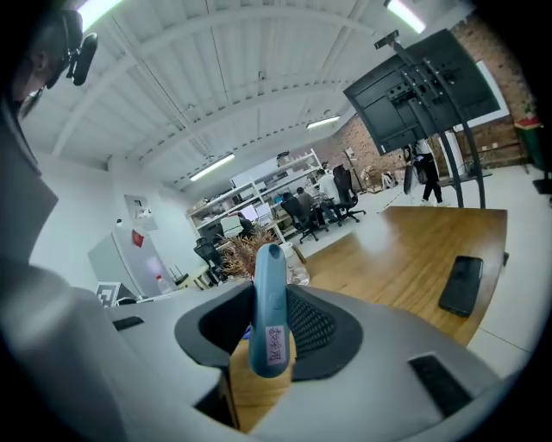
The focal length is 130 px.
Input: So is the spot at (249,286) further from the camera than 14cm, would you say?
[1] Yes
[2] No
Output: [2] No
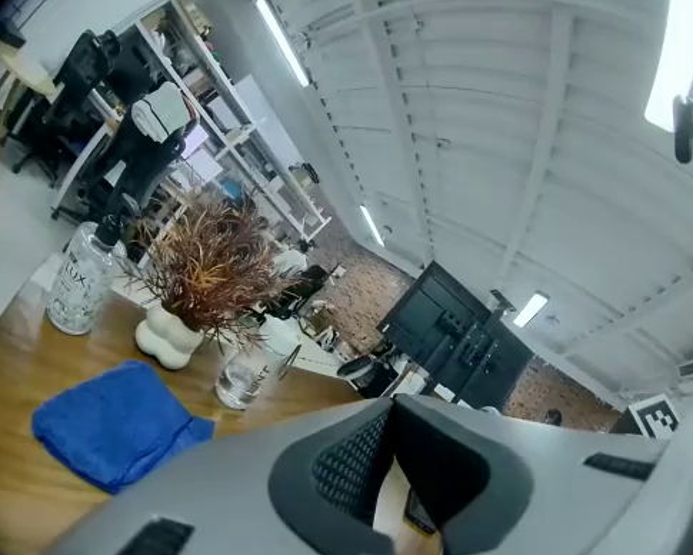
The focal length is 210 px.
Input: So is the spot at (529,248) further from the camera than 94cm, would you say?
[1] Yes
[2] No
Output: [1] Yes
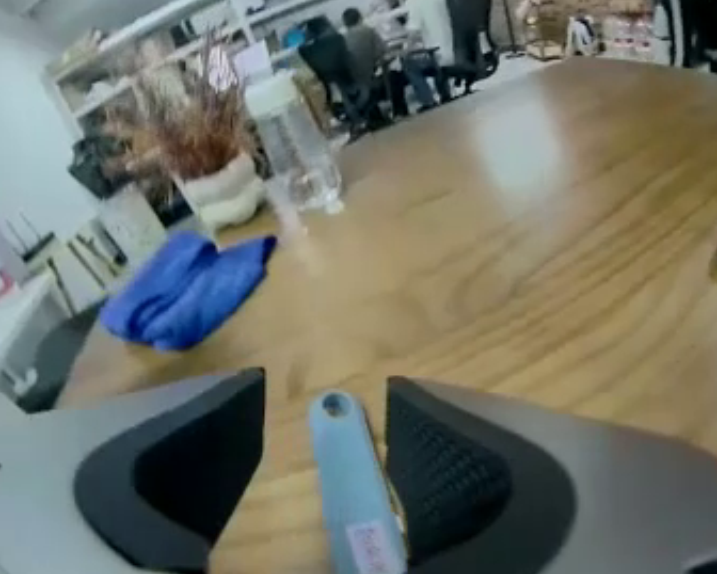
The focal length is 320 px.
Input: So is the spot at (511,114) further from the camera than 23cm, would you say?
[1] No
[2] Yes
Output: [2] Yes
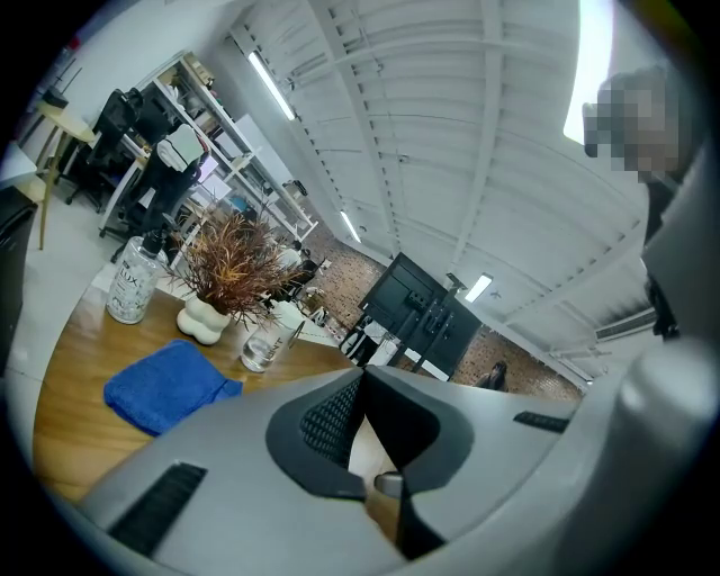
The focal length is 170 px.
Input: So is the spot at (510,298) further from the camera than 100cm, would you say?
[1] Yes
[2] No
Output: [1] Yes
